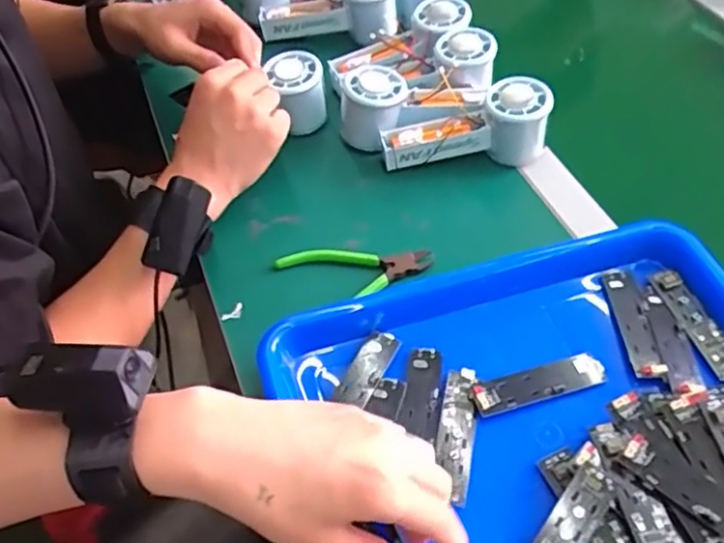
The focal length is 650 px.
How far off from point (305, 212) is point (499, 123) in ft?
0.618

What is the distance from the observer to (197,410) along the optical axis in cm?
33.3

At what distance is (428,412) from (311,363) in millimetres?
88

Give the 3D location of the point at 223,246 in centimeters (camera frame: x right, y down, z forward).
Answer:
(-11.7, -2.1, 54.7)

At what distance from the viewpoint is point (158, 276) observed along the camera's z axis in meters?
0.495

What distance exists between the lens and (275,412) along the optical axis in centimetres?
34.1

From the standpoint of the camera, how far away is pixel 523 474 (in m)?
0.409

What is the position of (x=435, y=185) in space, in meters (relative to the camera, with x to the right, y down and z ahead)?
(0.065, -0.077, 0.579)

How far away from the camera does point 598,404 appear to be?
0.434 metres

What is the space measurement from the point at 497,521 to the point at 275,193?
0.342 m

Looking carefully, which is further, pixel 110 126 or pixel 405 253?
pixel 110 126

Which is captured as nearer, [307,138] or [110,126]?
[307,138]

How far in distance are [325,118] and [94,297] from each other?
0.280 m

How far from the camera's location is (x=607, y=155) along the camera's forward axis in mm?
1946

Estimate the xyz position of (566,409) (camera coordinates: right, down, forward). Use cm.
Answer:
(13.5, 9.1, 43.3)

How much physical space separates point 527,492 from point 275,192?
0.338 metres

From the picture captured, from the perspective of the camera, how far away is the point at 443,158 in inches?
23.45

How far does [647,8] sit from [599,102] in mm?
330

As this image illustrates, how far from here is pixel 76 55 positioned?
0.703 metres

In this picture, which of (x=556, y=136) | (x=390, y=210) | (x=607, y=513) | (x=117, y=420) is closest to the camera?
(x=117, y=420)

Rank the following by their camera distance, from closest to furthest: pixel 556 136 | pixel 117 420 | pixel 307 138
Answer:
1. pixel 117 420
2. pixel 307 138
3. pixel 556 136

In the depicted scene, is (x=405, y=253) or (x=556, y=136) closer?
(x=405, y=253)

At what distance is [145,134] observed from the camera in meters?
0.849
